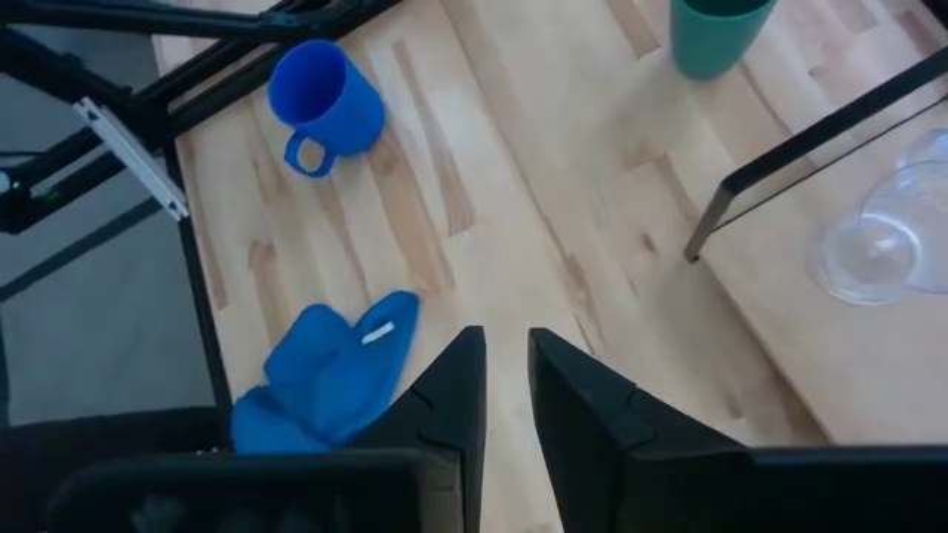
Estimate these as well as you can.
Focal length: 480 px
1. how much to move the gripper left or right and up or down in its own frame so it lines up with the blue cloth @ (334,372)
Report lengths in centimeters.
left by 14.2 centimeters, down by 20.0 centimeters
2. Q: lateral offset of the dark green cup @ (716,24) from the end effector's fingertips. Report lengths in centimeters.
right by 16.2 centimeters
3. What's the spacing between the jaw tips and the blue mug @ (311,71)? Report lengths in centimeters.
44.6 centimeters
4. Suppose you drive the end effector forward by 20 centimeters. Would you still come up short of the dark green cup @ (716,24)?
yep
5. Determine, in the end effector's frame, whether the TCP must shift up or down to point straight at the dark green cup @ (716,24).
up
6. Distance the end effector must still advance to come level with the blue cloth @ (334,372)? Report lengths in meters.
0.296 meters
